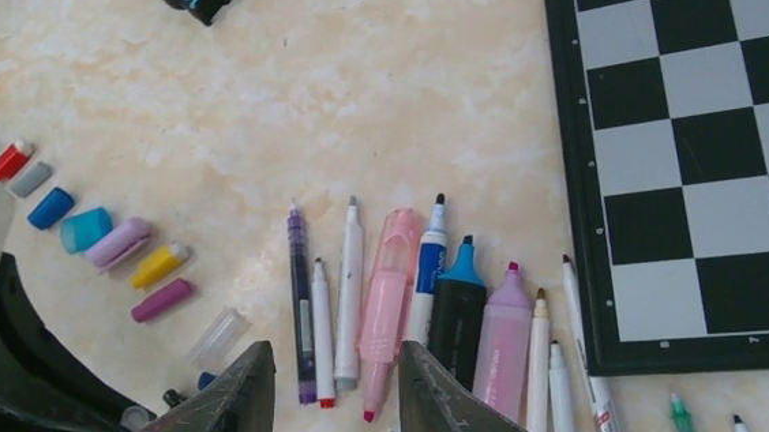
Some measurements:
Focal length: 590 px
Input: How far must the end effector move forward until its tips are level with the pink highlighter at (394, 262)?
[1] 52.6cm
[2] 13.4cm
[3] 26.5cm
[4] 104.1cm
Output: 2
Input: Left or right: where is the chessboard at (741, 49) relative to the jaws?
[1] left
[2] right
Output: 2
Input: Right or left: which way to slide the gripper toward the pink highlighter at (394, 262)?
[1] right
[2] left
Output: 1
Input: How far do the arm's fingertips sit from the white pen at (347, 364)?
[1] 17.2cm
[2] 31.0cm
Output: 1
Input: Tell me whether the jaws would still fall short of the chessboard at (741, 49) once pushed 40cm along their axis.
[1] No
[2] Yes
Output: 1
